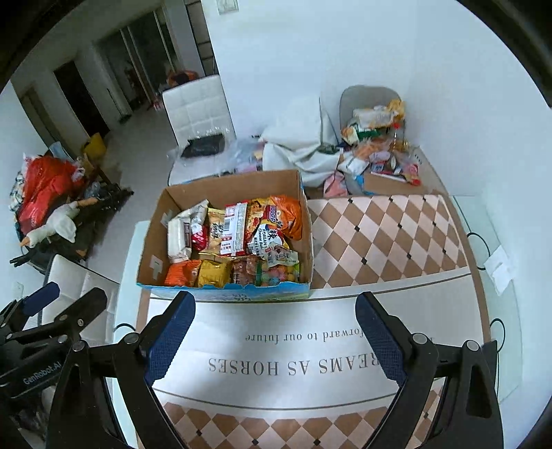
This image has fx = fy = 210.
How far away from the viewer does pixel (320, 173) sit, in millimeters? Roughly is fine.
1112 mm
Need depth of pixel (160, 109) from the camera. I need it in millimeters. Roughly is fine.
3119 mm
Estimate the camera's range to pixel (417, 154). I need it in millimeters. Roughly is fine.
934 mm
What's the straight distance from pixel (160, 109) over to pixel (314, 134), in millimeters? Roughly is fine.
3639 mm
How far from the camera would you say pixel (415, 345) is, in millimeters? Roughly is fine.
66 mm
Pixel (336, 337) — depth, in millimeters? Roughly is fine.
395 mm
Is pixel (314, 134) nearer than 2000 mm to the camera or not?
yes
